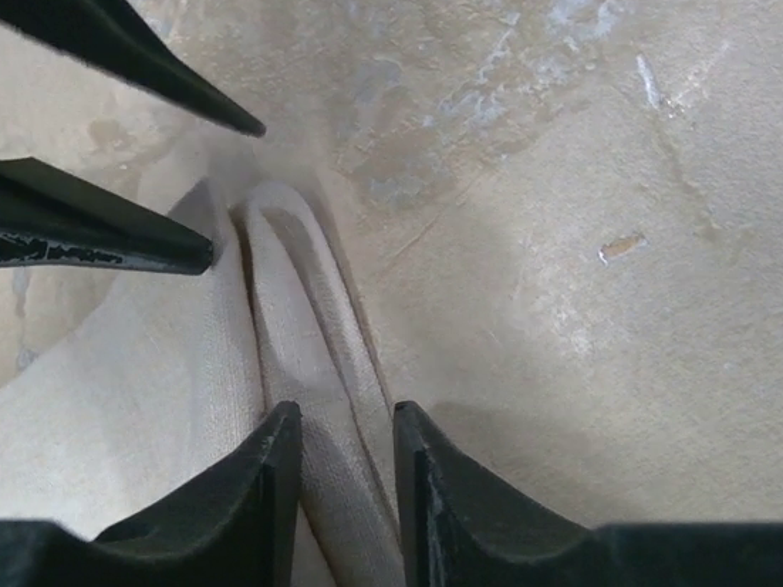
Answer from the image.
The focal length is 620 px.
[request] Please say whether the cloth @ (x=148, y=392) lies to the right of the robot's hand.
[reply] no
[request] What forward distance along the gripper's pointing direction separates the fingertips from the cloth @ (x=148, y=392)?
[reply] approx. 1.4 inches
